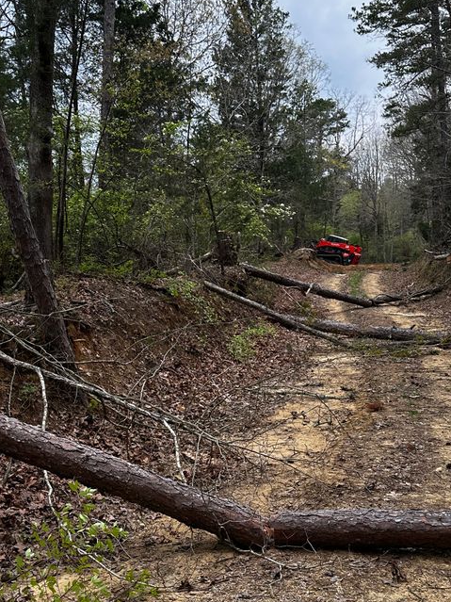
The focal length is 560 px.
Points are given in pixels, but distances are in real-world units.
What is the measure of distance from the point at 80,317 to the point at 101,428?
2.31m

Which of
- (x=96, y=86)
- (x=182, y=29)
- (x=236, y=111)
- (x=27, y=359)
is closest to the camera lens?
(x=27, y=359)

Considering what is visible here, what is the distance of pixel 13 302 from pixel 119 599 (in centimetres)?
524

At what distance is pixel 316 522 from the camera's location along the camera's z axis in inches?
183

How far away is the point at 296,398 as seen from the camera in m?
9.35

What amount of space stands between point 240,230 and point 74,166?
571 cm

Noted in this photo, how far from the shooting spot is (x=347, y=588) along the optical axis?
402cm

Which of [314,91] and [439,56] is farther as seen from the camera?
[314,91]

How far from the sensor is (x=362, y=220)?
4965cm

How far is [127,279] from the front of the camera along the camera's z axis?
11.6 meters

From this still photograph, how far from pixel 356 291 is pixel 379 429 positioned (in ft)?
52.9

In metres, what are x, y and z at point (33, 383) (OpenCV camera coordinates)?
(-2.45, 1.06, 6.83)

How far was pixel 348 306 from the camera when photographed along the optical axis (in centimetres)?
2031

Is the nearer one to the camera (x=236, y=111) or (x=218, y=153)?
(x=218, y=153)

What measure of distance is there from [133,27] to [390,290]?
14.4 m

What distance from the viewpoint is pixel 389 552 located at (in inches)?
179

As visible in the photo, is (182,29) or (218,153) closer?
(218,153)

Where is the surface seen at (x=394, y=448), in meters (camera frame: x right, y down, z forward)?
(2.03, 1.80, 6.76)

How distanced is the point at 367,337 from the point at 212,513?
10178 mm

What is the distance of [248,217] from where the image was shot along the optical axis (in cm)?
1609

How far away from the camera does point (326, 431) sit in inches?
300

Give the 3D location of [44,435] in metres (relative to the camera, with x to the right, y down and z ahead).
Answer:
(-1.70, 1.26, 4.97)

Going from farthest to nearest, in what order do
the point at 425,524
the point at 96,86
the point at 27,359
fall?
the point at 96,86
the point at 27,359
the point at 425,524
